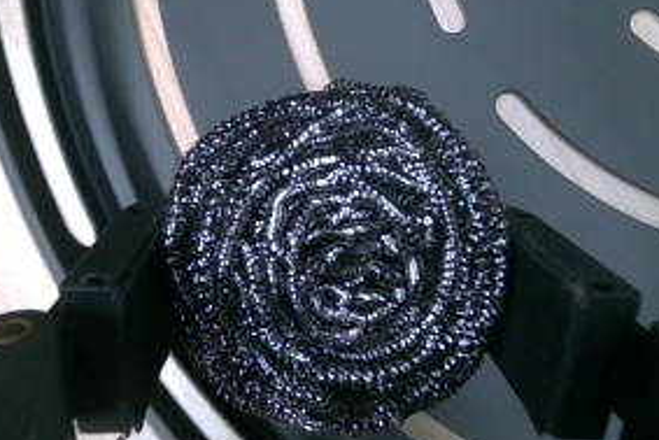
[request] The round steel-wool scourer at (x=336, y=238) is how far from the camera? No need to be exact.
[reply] 63 millimetres
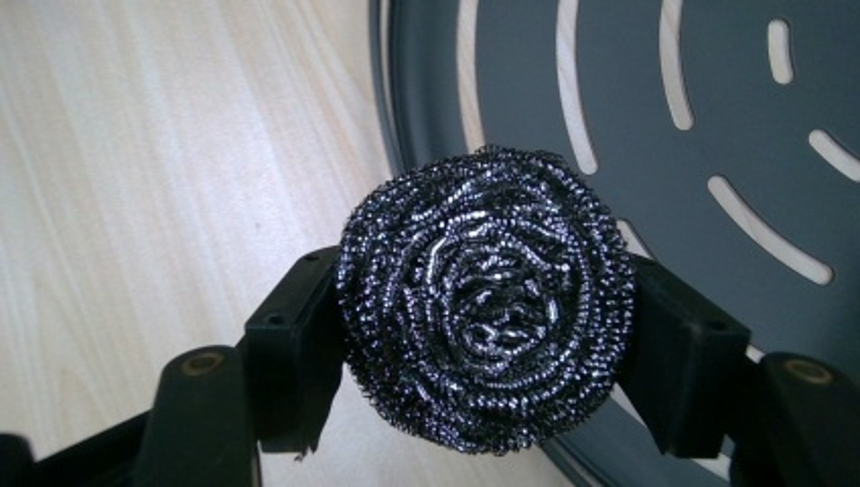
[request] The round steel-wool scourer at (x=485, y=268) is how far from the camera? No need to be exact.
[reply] 63 millimetres
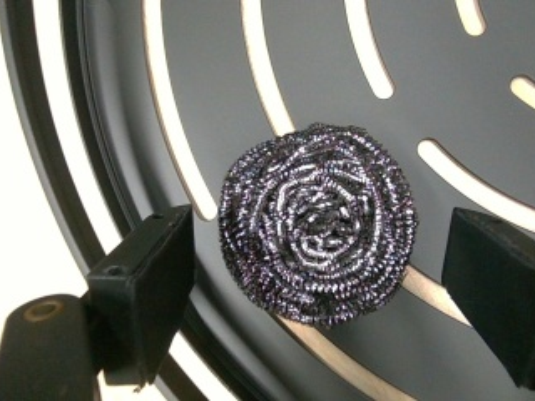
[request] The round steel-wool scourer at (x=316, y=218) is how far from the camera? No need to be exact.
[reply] 97 millimetres
